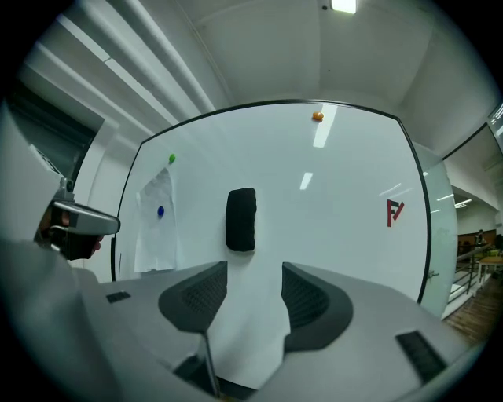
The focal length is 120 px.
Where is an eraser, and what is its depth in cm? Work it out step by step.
Pixel: (240, 220)
Opposite edges: (241, 188), (241, 251)
Size in pixels = 251 − 188 = 63 px
True size ≈ 11.3 cm
Depth = focal length × true size ÷ size in pixels = 120 × 11.3 ÷ 63 = 21.5 cm
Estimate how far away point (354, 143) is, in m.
0.212
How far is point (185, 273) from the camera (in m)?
0.073
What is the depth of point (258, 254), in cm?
21.6
